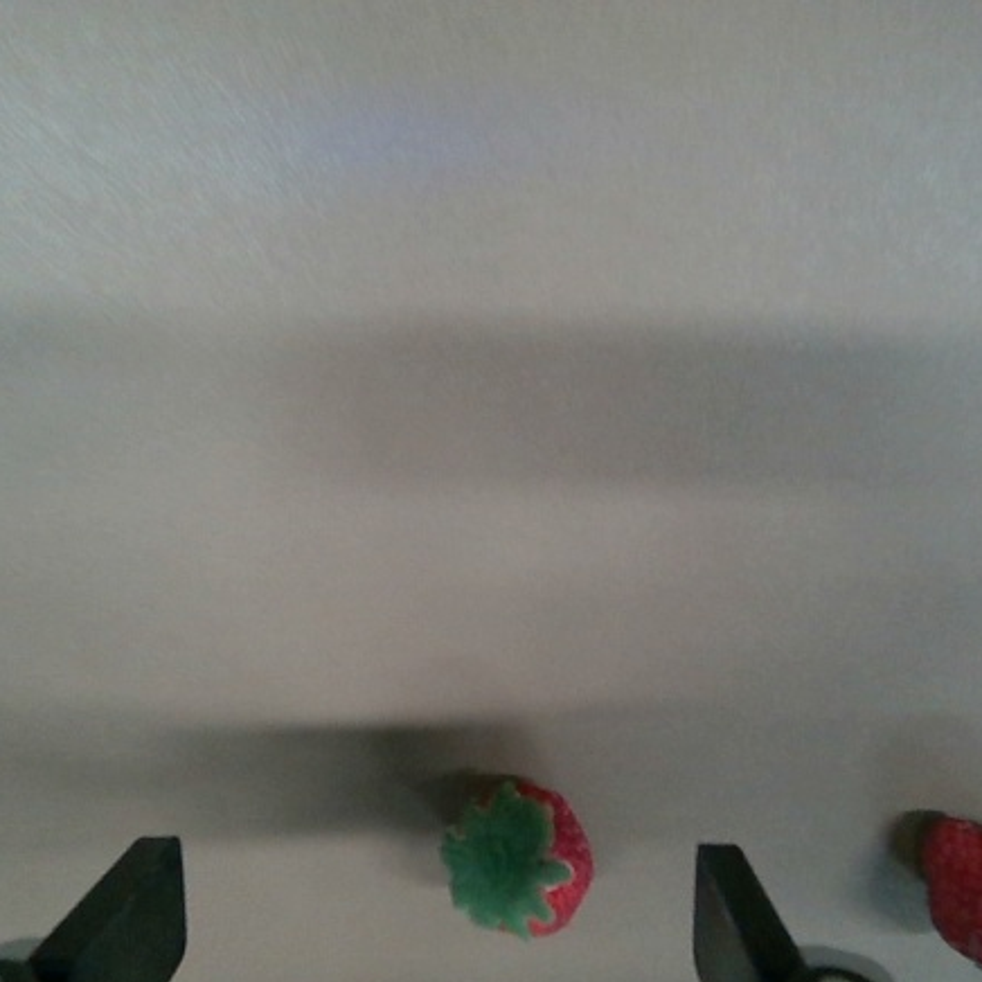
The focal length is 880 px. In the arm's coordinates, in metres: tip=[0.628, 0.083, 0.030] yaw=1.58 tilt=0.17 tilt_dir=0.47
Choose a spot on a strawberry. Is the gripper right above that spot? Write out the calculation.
Strawberry: pixel (516, 850)
Where the gripper would land: (444, 769)
Gap right in the picture ≈ 0.014 m
Gap up in the picture ≈ -0.007 m
Picture right, in the arm's axes = (cos(yaw), sin(yaw)) = (cos(1.58), sin(1.58)) = (-0.009, 1.000)
Picture up, in the arm's axes = (-sin(yaw), cos(yaw)) = (-1.000, -0.009)
Move = gap right × picture right + gap up × picture up = 0.014 × (-0.009, 1.000) + (-0.007) × (-1.000, -0.009) = (0.007, 0.014) m
Target = tip + move = (0.628, 0.083) + (0.007, 0.014) = (0.635, 0.097) m
Length of the move = √(0.007² + 0.014²) = 0.016 m
Lined up (within 0.02 m)? 0.016 < 0.02, so yes
